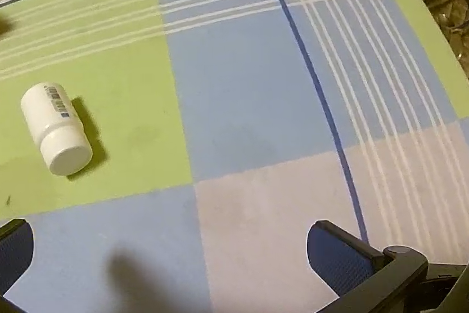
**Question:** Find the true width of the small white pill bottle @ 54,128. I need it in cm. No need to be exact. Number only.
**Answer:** 3

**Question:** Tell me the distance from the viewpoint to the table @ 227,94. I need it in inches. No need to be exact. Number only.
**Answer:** 9

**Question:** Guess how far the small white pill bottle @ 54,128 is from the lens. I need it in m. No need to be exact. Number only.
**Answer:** 0.21

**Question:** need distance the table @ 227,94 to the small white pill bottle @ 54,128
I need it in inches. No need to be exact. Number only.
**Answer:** 4

